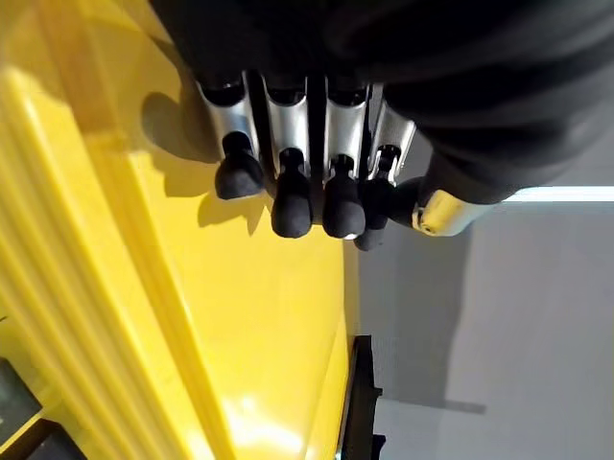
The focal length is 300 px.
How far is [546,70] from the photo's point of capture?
1.67 inches

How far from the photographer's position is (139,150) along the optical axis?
84 mm

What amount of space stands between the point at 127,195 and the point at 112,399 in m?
0.067

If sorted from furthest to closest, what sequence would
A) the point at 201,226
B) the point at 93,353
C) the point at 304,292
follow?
the point at 304,292 > the point at 201,226 > the point at 93,353

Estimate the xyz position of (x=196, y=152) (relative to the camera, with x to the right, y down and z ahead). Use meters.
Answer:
(-0.042, -0.034, 0.107)

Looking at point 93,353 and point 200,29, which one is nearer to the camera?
point 200,29

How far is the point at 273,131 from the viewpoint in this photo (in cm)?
10.3

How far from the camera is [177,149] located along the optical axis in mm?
99

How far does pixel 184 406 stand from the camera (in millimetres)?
109

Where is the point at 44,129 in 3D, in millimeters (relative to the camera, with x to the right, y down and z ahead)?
(-59, -26, 66)

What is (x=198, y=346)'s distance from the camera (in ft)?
0.349

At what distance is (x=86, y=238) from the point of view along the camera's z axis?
0.076 m

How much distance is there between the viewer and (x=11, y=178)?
0.221 feet

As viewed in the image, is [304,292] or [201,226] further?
[304,292]

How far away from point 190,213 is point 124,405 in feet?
0.222

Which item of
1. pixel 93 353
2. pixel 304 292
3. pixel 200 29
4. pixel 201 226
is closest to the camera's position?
pixel 200 29

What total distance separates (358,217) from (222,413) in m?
0.096

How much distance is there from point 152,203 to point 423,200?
84mm

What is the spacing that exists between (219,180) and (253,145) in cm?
1.9

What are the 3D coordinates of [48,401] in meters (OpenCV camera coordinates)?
(-0.087, 0.051, 0.098)

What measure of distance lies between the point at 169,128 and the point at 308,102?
45 mm

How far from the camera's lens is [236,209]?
5.38 inches
